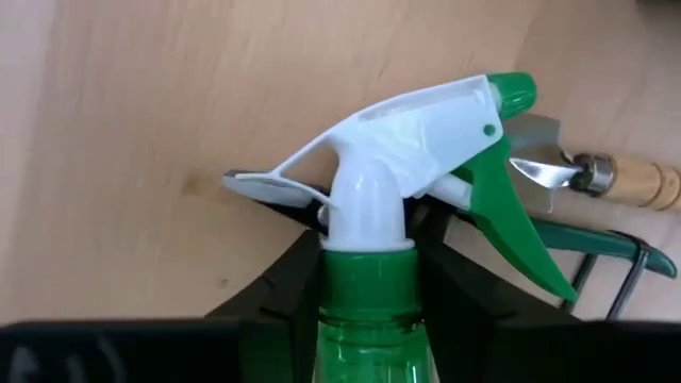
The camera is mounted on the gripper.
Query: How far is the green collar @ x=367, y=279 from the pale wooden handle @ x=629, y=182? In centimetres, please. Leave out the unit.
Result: 10.9
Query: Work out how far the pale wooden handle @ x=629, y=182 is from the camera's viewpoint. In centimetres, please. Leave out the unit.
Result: 12.4
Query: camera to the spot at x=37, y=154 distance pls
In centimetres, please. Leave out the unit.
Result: 10.7
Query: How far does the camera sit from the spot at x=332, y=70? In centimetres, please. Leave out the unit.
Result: 11.2
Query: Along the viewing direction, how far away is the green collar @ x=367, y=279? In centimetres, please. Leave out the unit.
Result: 8.5
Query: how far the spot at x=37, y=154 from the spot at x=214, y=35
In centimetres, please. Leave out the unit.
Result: 6.7
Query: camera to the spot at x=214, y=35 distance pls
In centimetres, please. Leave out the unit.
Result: 10.6
